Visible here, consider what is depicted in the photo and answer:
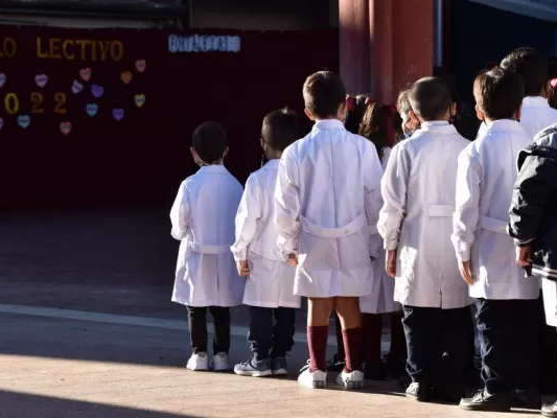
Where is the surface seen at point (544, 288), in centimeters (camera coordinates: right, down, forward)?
(117, 35, 583)

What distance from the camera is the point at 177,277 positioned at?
24.7 ft

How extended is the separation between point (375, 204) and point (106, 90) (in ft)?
45.7

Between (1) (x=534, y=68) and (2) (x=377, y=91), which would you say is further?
(2) (x=377, y=91)

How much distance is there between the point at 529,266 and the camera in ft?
19.2

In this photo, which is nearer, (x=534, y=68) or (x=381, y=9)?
(x=534, y=68)

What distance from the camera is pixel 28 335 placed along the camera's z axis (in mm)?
8761

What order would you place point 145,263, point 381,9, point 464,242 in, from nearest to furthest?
point 464,242, point 381,9, point 145,263

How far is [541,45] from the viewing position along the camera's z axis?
52.0 ft

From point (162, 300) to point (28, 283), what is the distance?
1.68m

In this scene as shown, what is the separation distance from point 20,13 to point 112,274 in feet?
29.9

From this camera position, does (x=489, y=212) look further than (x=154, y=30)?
No

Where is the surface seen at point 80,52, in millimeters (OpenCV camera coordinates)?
(-2944, -2328, 19789)

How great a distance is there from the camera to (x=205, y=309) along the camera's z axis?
7487 mm

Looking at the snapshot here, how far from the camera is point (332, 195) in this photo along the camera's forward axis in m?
6.70

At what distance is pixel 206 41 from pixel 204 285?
13.6 meters

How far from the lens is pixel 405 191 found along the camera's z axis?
6396 millimetres

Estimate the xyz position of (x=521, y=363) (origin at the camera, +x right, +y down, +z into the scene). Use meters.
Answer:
(1.12, 0.71, 6.13)

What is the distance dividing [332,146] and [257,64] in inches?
572

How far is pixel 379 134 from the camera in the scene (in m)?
7.26

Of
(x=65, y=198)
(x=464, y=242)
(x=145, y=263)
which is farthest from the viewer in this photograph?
(x=65, y=198)

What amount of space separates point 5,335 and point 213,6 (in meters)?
14.8

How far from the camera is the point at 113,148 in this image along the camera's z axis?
2051 centimetres
